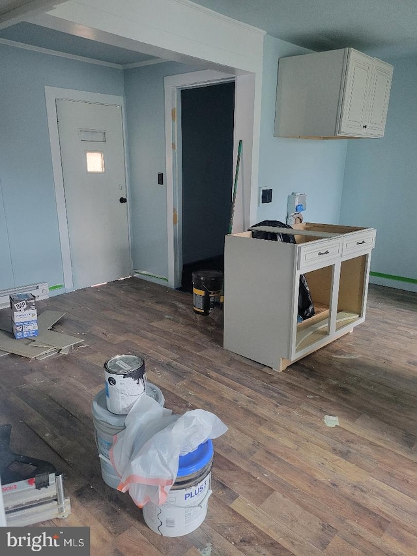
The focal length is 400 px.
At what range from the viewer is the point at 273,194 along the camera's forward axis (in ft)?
12.4

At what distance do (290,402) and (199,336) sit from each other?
1.11 metres

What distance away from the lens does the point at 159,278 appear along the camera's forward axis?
4793mm

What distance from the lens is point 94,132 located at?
443 cm

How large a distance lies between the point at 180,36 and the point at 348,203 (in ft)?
9.90

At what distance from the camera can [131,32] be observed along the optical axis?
235 centimetres

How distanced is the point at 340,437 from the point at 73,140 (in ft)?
12.4

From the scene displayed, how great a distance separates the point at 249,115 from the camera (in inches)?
133

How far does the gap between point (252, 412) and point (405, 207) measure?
3.28 m

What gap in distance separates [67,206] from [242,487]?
347 cm

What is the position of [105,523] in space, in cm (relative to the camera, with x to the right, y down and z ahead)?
(-42, 100, 164)

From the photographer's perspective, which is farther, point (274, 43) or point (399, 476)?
point (274, 43)

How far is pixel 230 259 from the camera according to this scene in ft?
9.59

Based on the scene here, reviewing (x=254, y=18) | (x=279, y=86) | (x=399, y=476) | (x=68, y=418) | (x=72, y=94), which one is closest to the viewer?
(x=399, y=476)

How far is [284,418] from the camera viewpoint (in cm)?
231

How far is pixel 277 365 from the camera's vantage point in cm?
281

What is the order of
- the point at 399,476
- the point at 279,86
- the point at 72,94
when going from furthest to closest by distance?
the point at 72,94, the point at 279,86, the point at 399,476

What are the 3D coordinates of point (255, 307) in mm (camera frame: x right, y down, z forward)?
(330, 212, 2859)

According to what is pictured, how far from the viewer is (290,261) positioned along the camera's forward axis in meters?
2.58

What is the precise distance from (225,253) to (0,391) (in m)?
1.75

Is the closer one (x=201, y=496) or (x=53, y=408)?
(x=201, y=496)

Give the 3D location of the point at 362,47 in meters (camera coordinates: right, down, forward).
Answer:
(1.42, -2.11, 3.71)

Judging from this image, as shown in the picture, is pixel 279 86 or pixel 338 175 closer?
pixel 279 86
